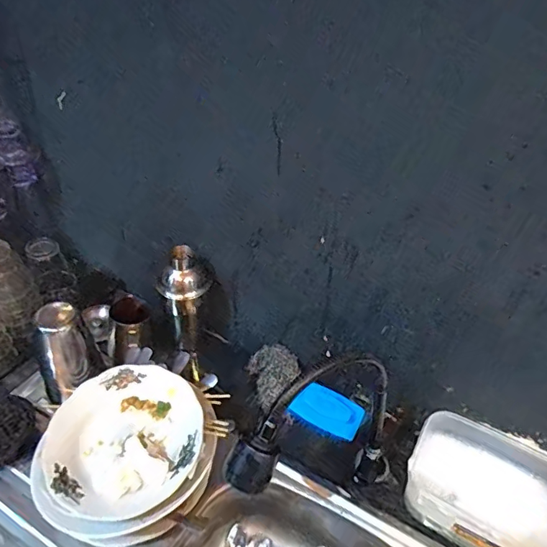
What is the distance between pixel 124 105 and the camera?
0.798m

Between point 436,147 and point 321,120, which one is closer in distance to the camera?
point 436,147

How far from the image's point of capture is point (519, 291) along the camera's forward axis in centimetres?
51.4

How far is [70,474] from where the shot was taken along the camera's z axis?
1.769ft

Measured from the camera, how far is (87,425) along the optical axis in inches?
23.30

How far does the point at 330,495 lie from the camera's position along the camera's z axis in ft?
2.100

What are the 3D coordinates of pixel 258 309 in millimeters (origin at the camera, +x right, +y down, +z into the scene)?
(-23, 57, 765)

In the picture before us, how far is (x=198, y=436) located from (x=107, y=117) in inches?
21.77

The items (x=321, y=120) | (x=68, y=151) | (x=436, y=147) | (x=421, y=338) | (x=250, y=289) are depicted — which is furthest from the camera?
(x=68, y=151)

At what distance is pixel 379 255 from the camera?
602 mm

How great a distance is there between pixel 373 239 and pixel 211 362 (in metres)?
0.358

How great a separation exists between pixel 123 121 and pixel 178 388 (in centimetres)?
47.8

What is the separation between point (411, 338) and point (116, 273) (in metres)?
0.582

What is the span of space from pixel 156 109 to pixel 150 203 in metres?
0.175

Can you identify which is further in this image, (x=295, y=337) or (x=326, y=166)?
(x=295, y=337)

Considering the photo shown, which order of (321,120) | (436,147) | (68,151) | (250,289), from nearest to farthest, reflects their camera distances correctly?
(436,147) < (321,120) < (250,289) < (68,151)

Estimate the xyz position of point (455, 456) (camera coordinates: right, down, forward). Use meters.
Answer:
(0.256, 0.257, 0.670)

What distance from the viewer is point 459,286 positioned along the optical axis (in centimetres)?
56.1

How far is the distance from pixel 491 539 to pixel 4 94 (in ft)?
3.117

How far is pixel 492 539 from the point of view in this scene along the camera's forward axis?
56.1cm

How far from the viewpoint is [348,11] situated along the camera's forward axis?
0.497 meters

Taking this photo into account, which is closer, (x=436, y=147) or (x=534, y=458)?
(x=436, y=147)

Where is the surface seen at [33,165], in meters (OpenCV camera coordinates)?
(-0.415, -0.188, 0.825)
